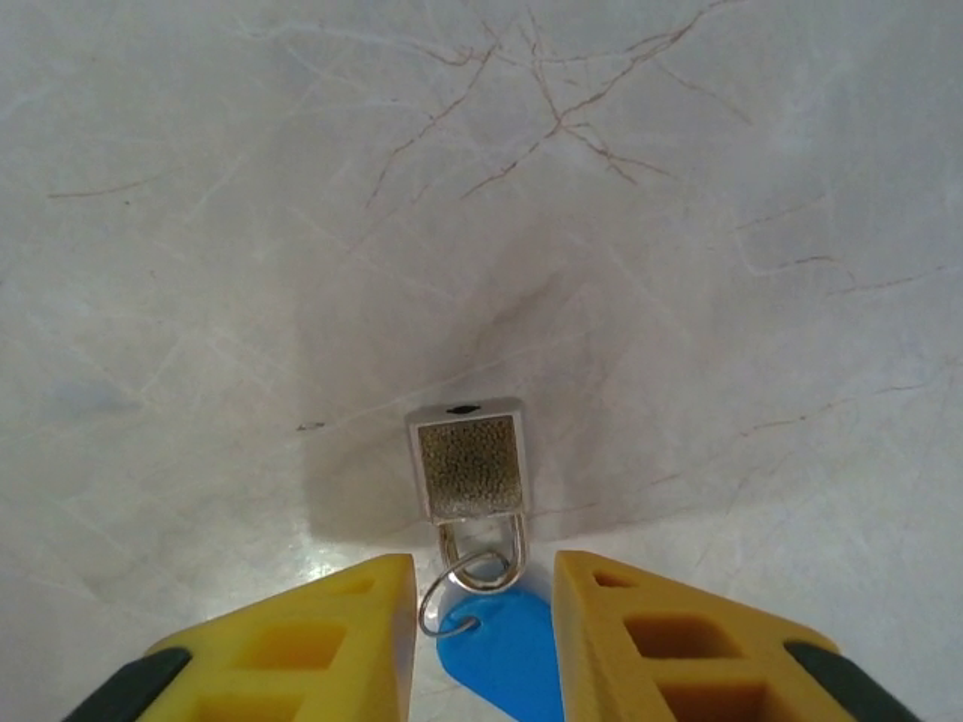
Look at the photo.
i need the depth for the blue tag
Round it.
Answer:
4 in
